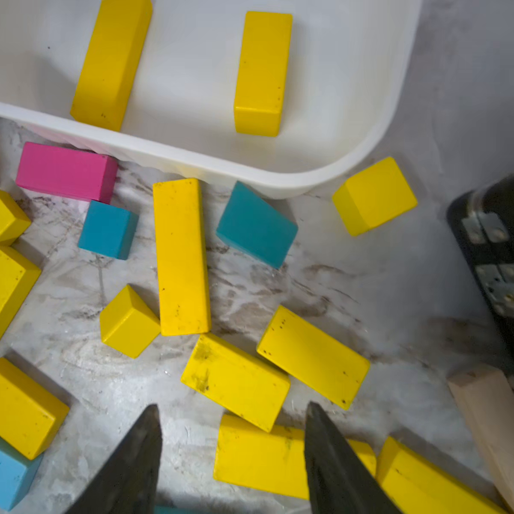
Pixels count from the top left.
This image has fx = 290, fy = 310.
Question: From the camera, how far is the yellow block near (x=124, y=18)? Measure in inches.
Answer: around 7.4 inches

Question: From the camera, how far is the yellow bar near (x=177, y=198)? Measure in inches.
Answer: around 7.2 inches

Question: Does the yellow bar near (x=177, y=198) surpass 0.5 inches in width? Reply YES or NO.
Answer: YES

